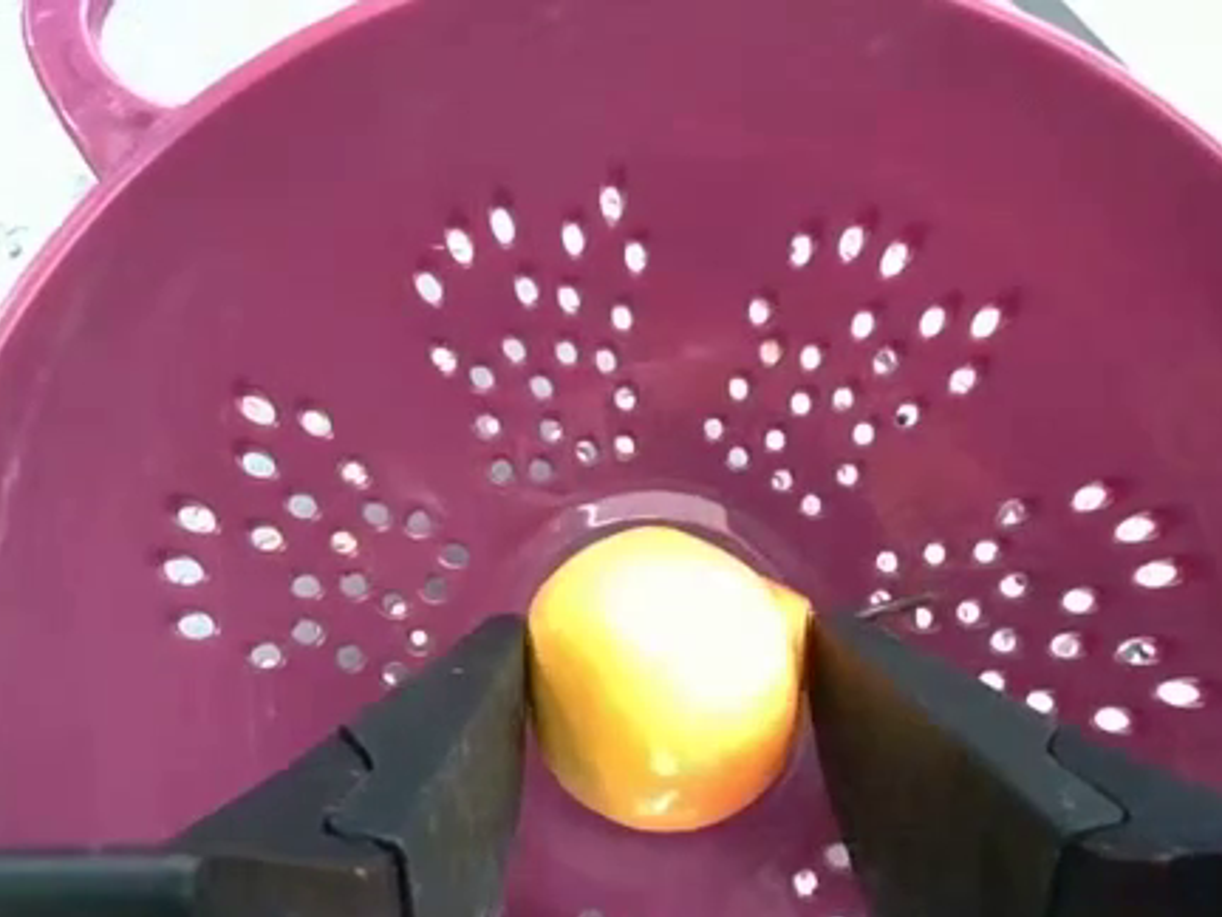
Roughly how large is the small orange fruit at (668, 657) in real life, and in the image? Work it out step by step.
Physical span ~ 3.3 cm
Edge pixels: (668, 527), (668, 830)
Apparent span = 830 - 527 = 303 px
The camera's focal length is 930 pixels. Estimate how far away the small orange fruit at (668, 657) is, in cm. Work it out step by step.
Depth = focal length * physical span / apparent span = 930 * 3.3 / 303 = 10.1 cm
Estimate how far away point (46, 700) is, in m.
0.089
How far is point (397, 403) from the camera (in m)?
0.128
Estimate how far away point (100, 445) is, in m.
0.094
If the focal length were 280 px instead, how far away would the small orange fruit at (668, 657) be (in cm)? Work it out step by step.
Depth = focal length * physical span / apparent span = 280 * 3.3 / 303 = 3.0 cm
